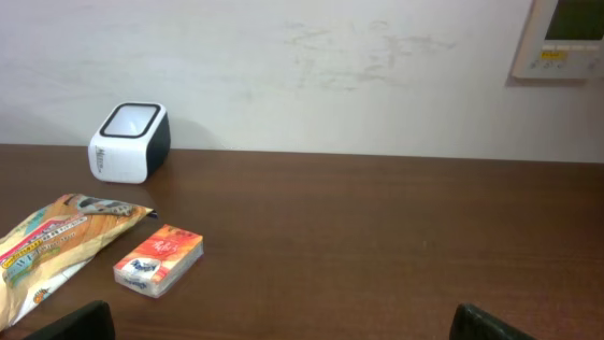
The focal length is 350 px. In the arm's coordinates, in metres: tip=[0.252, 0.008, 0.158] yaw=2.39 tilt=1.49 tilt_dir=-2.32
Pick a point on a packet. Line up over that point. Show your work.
Packet: at (0, 283)
Spot straight below the gripper: below the image
Gap right in the image ≈ -0.229 m
Gap up in the image ≈ 0.141 m
Image right, in the arm's axes = (cos(yaw), sin(yaw)) = (cos(2.39), sin(2.39)) = (-0.731, 0.683)
Image up, in the arm's axes = (-sin(yaw), cos(yaw)) = (-0.683, -0.731)
Move = gap right × image right + gap up × image up = -0.229 × (-0.731, 0.683) + 0.141 × (-0.683, -0.731) = (0.071, -0.259) m
Goal = tip + move = (0.252, 0.008) + (0.071, -0.259) = (0.323, -0.251) m
Distance to move = √(0.071² + (-0.259)²) = 0.269 m
Lined up before moving (within 0.02 m)? 0.269 ≥ 0.02, so no
